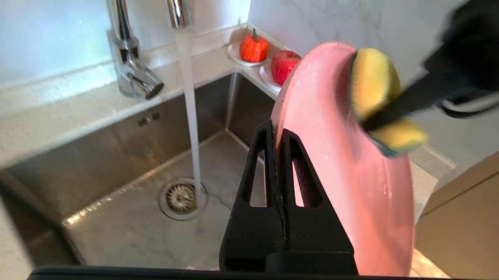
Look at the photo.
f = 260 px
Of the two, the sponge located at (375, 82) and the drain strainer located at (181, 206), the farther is the drain strainer.
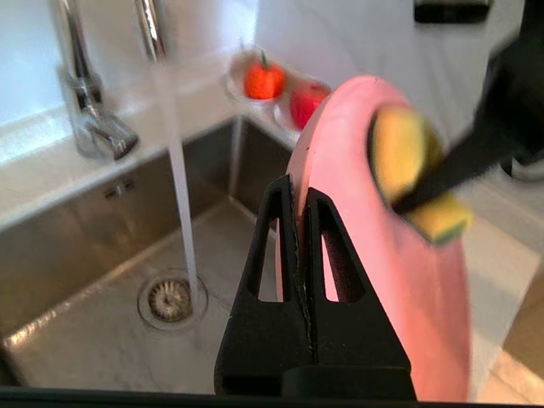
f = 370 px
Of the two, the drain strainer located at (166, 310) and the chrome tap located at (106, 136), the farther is the drain strainer.
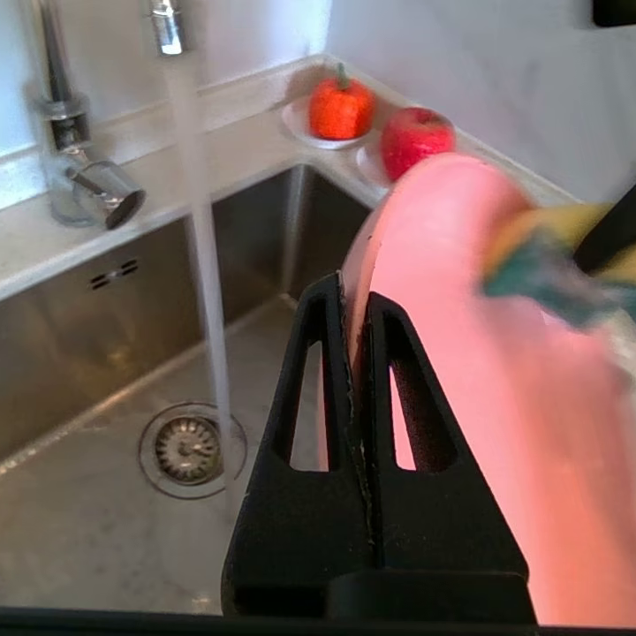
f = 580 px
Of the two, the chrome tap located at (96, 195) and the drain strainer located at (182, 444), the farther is the drain strainer.
